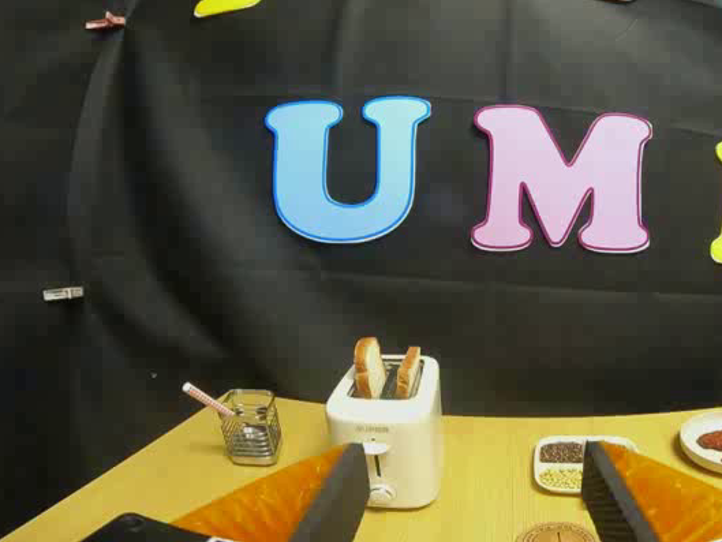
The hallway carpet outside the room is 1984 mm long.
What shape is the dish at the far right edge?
Round
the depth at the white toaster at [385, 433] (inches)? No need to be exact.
Roughly 18 inches from the viewpoint.
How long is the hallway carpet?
The hallway carpet is 1984 mm long.
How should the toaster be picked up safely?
Unplugged and cool, gripped by its sides.
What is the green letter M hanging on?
The M is pink; it's on a black cloth.
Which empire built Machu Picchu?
The Inca Empire
